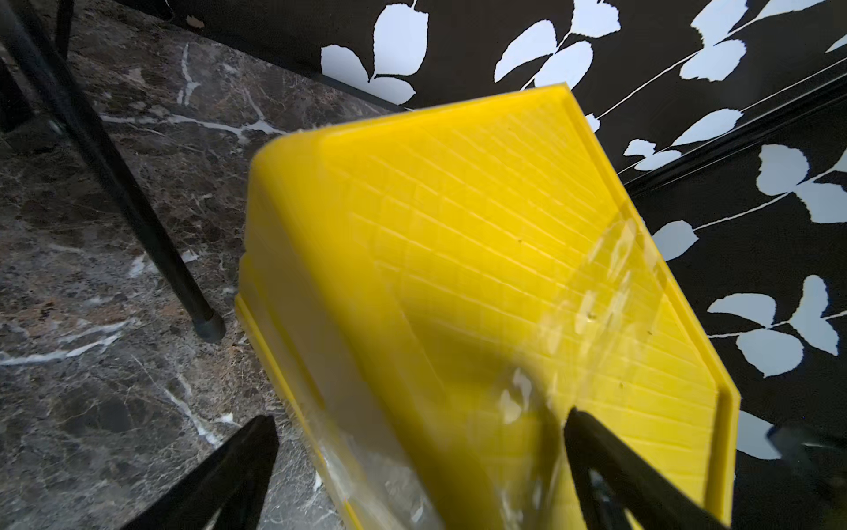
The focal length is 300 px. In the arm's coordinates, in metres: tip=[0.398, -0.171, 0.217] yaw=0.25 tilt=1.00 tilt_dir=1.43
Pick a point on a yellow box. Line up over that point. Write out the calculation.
Yellow box: pixel (460, 297)
Going straight down, the gripper lands at: (416, 425)
Offset right in the image ≈ 0.003 m
Offset up in the image ≈ 0.034 m
Image right, in the arm's axes = (cos(yaw), sin(yaw)) = (cos(0.25), sin(0.25)) = (0.969, 0.247)
Image up, in the arm's axes = (-sin(yaw), cos(yaw)) = (-0.247, 0.969)
Move = offset right × image right + offset up × image up = 0.003 × (0.969, 0.247) + 0.034 × (-0.247, 0.969) = (-0.005, 0.034) m
Goal = tip + move = (0.398, -0.171) + (-0.005, 0.034) = (0.393, -0.137) m
Distance to move = √((-0.005)² + 0.034²) = 0.034 m
Lined up before the move (within 0.02 m)? 0.034 ≥ 0.02, so no
